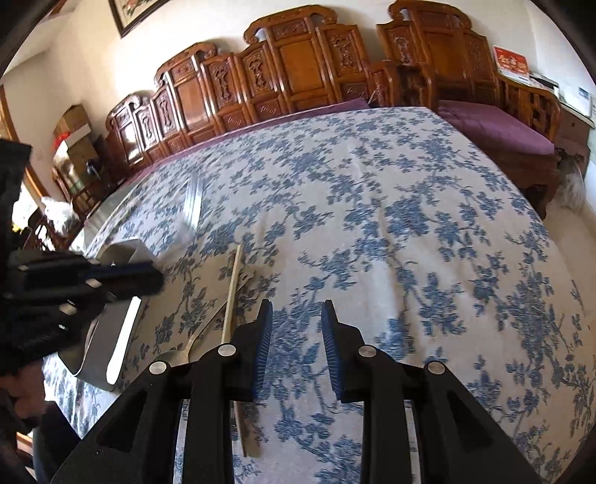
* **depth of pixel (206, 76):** 1009 mm
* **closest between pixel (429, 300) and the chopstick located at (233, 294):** pixel (429, 300)
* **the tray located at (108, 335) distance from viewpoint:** 180 mm
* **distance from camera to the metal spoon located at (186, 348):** 191 mm
